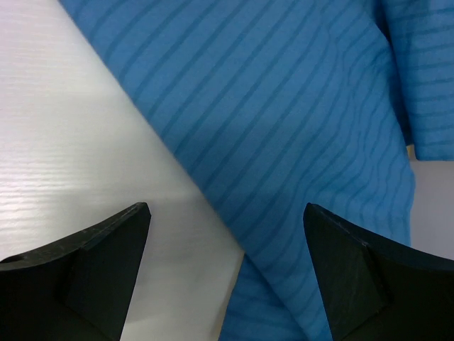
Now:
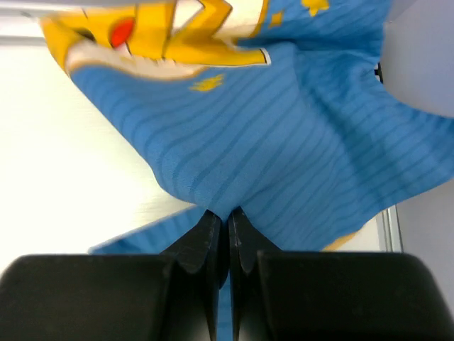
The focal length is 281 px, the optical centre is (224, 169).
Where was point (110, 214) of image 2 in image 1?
out of view
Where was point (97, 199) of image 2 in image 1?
out of view
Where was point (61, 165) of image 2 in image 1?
out of view
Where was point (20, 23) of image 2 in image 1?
out of view
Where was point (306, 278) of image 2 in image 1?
on the gripper
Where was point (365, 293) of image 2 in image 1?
on the gripper
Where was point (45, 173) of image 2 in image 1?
out of view
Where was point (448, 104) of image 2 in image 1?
out of view
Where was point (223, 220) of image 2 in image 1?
on the gripper
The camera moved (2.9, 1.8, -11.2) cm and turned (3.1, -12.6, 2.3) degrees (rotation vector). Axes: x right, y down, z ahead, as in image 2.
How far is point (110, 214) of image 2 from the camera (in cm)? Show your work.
Match in image 1: out of view, so can't triangulate
Estimated depth ≈ 25.6 cm
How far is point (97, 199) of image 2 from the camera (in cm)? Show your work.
Match in image 1: out of view, so can't triangulate
Estimated depth ≈ 25.5 cm
